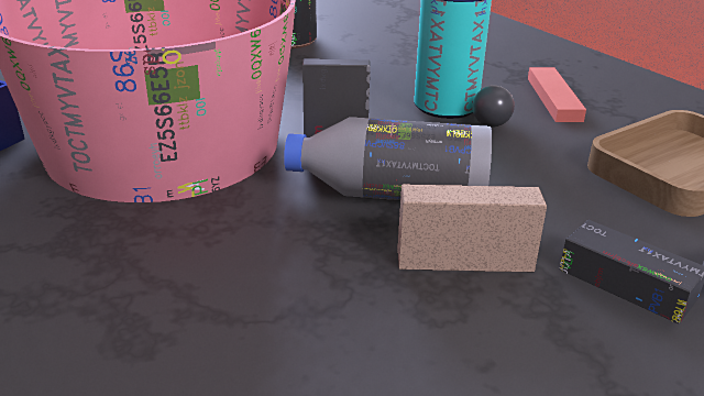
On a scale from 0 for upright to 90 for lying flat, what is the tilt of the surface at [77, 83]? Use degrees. 8°
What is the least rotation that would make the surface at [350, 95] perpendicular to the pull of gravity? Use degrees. 90°
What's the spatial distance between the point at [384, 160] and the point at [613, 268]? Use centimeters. 18 centimeters
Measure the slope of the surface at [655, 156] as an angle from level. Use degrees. 0°
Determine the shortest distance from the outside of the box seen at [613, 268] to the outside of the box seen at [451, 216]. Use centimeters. 2 centimeters
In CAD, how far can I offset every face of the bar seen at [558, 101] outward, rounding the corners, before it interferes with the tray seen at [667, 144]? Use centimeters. 6 centimeters
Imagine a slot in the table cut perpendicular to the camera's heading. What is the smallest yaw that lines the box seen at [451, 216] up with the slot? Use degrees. 1°
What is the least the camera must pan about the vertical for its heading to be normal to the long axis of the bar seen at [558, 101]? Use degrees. 88°
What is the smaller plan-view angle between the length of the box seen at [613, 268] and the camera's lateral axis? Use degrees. 42°
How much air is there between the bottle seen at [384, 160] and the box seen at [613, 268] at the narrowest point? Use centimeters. 7 centimeters
